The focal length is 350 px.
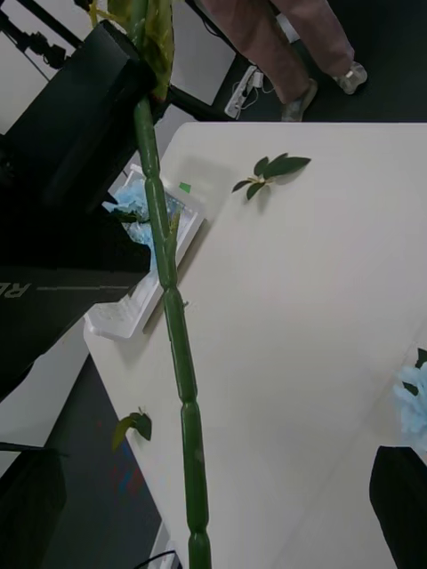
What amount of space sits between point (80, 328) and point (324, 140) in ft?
8.419

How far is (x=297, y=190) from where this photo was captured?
595 millimetres

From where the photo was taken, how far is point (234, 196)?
2.389ft

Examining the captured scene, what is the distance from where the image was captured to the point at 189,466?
0.303 ft

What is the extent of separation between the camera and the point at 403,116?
132.1 centimetres

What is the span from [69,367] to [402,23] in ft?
9.806

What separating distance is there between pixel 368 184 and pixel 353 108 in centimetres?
128.3

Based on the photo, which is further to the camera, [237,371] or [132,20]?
[237,371]

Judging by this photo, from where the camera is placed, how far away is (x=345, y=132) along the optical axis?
0.553 metres

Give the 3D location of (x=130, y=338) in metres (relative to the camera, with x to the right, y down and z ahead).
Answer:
(-0.178, 0.119, 0.793)

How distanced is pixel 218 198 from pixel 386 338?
1.572ft

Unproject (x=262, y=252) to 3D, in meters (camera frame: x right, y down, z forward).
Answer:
(0.094, -0.057, 0.610)

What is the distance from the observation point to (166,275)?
0.335ft

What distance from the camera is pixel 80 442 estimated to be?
2561mm

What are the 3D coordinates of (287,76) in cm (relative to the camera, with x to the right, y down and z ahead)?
(37.3, -99.2, 164.3)

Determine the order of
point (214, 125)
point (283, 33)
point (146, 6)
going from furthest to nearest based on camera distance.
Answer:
point (283, 33)
point (214, 125)
point (146, 6)

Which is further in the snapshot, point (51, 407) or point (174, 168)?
point (51, 407)

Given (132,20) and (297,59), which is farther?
(297,59)

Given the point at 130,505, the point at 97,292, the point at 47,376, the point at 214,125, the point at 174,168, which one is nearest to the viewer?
the point at 97,292

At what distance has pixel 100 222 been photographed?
0.145m

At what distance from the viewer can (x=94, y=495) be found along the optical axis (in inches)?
86.58

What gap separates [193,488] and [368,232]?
45.4 centimetres

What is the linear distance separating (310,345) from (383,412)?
0.125 metres
